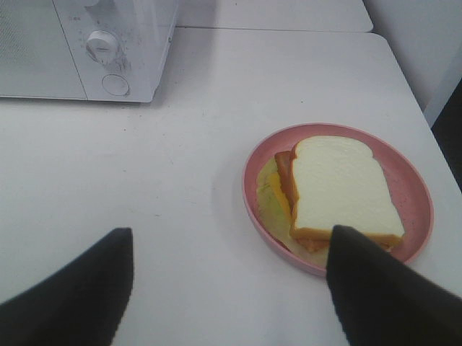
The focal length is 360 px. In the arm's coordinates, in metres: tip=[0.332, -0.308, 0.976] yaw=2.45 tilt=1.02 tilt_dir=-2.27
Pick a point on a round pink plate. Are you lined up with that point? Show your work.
Round pink plate: pixel (411, 169)
Spot straight below the gripper: below the image
Gap right in the image ≈ 0.220 m
Gap up in the image ≈ 0.195 m
Image right, in the arm's axes = (cos(yaw), sin(yaw)) = (cos(2.45), sin(2.45)) = (-0.770, 0.638)
Image up, in the arm's axes = (-sin(yaw), cos(yaw)) = (-0.638, -0.770)
Move = gap right * image right + gap up * image up = 0.220 * (-0.770, 0.638) + 0.195 * (-0.638, -0.770) = (-0.294, -0.010) m
New position = tip + move = (0.332, -0.308) + (-0.294, -0.010) = (0.038, -0.318) m
Distance to move = sqrt((-0.294)^2 + (-0.010)^2) = 0.294 m
Lined up (within 0.02 m)? 0.294 >= 0.02, so no
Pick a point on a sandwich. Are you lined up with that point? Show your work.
Sandwich: pixel (343, 184)
Spot straight below the gripper: below the image
Gap right in the image ≈ 0.129 m
Gap up in the image ≈ 0.163 m
Image right, in the arm's axes = (cos(yaw), sin(yaw)) = (cos(2.45), sin(2.45)) = (-0.770, 0.638)
Image up, in the arm's axes = (-sin(yaw), cos(yaw)) = (-0.638, -0.770)
Move = gap right * image right + gap up * image up = 0.129 * (-0.770, 0.638) + 0.163 * (-0.638, -0.770) = (-0.203, -0.043) m
New position = tip + move = (0.332, -0.308) + (-0.203, -0.043) = (0.129, -0.351) m
Distance to move = sqrt((-0.203)^2 + (-0.043)^2) = 0.208 m
Lined up (within 0.02 m)? 0.208 >= 0.02, so no
